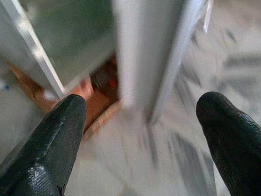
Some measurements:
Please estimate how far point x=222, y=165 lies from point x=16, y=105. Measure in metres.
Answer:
1.035
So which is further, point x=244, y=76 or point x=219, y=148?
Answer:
point x=244, y=76
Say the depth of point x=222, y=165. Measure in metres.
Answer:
0.078
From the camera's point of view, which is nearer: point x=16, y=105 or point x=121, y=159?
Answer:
point x=121, y=159
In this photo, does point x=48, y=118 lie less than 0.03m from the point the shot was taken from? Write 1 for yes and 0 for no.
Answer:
0
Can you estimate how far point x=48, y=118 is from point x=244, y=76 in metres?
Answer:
1.145
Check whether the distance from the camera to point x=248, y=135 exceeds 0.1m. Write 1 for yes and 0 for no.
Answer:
0
